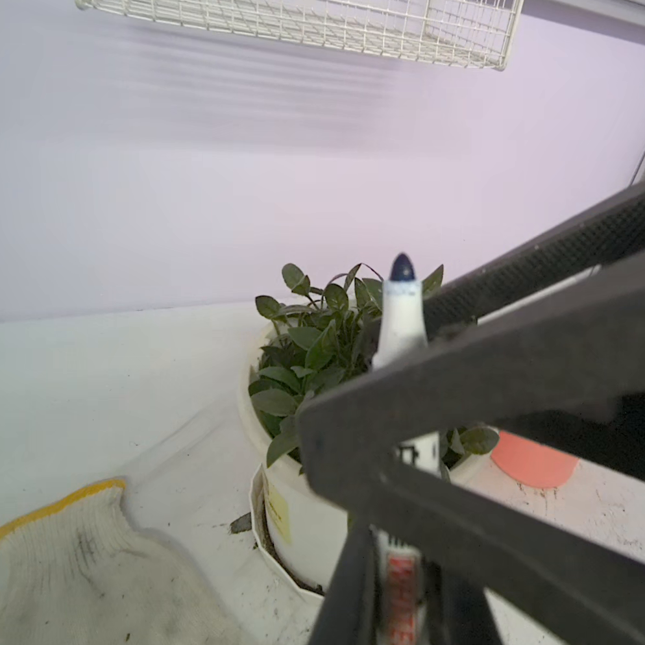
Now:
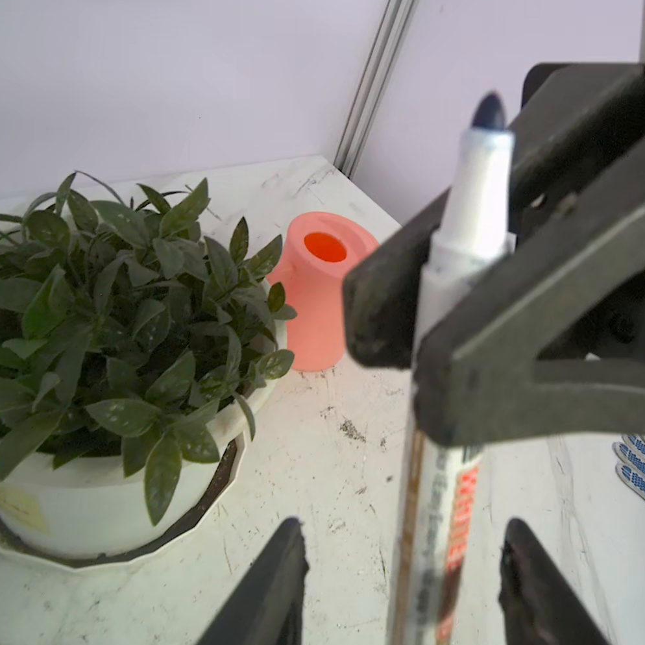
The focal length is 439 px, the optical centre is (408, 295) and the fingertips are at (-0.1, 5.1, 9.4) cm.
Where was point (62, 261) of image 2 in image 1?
[338, 320]
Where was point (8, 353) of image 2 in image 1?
[292, 374]
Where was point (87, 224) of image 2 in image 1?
[361, 301]
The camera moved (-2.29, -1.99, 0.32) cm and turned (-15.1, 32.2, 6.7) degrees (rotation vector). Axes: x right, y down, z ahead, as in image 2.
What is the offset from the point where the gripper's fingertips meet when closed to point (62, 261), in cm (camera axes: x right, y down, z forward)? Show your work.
Match in image 1: (338, 320)
Lens distortion: small
With the camera's turn undone = (338, 320) rotated by (15.1, -32.2, -6.7) degrees = (14, 218)
Shift in x = 14 - 62 = -48 px
Pixels from centre = 14 - 408 = -394 px
Depth = (focal length × move right - pixels from centre × move ahead) / shift = (439 × (-2.29) - (-394) × 0.32) / (-48) = (-1005.31 - (-126.08)) / (-48) = -879.23 / (-48) = 18.3 cm
Right of the camera = (x - centre x) × depth / focal length = (62 - 408) × 18.3 / 439 = -14.4 cm
Down from the camera = (y - centre y) × depth / focal length = (261 - 295) × 18.3 / 439 = -1.4 cm
From the fingertips = (right, down, depth) - fingertips = (-14.4, -1.4, 18.3) - (-0.1, 5.1, 9.4) = (-14.3, -6.5, 8.9) cm
Between the fingers? no
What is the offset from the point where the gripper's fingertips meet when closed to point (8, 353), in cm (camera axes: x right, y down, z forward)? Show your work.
Match in image 1: (292, 374)
Lens distortion: small
With the camera's turn undone = (292, 374) rotated by (15.1, -32.2, -6.7) degrees = (-47, 299)
Shift in x = -47 - 8 = -55 px
Pixels from centre = -47 - 408 = -455 px
Depth = (focal length × move right - pixels from centre × move ahead) / shift = (439 × (-2.29) - (-455) × 0.32) / (-55) = (-1005.31 - (-145.6)) / (-55) = -859.71 / (-55) = 15.6 cm
Right of the camera ≈ -14.2 cm
Down from the camera ≈ 1.9 cm
From the fingertips = (right, down, depth) - fingertips = (-14.2, 1.9, 15.6) - (-0.1, 5.1, 9.4) = (-14.1, -3.2, 6.2) cm
Between the fingers? no
